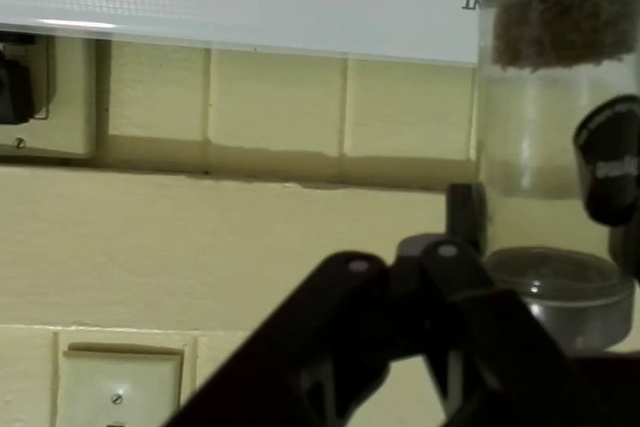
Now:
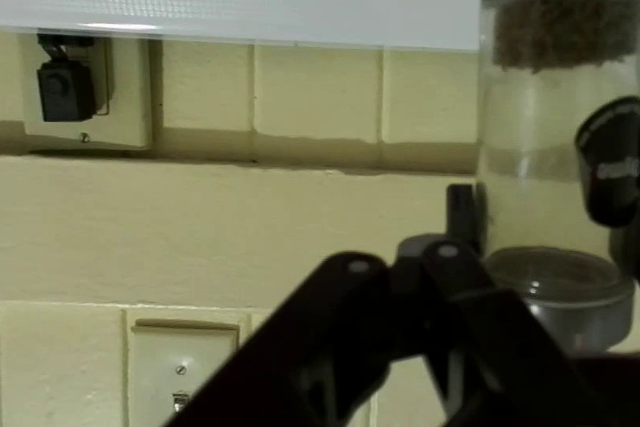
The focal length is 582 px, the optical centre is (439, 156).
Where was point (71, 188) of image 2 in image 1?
[1, 198]
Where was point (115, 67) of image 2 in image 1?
[57, 68]
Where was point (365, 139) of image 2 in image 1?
[327, 152]
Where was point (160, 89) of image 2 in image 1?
[106, 93]
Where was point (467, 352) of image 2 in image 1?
on the gripper
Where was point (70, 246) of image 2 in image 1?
out of view
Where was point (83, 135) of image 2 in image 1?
[18, 140]
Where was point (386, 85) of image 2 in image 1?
[350, 96]
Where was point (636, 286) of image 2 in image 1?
on the gripper
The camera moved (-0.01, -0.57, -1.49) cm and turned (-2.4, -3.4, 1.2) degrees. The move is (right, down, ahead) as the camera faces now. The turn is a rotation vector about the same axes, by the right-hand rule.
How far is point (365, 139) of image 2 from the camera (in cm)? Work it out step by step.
In image 1: (327, 152)
Lens distortion: small
Corrected for the turn = (327, 152) rotated by (2.4, 3.4, -1.2) degrees = (362, 130)
Disparity in y = 130 - 139 = -9 px, too small to triangulate
Estimated depth ≈ 38.7 cm
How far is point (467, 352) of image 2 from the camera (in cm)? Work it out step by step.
In image 1: it moves with the camera, so can't triangulate
Estimated depth ≈ 9.4 cm
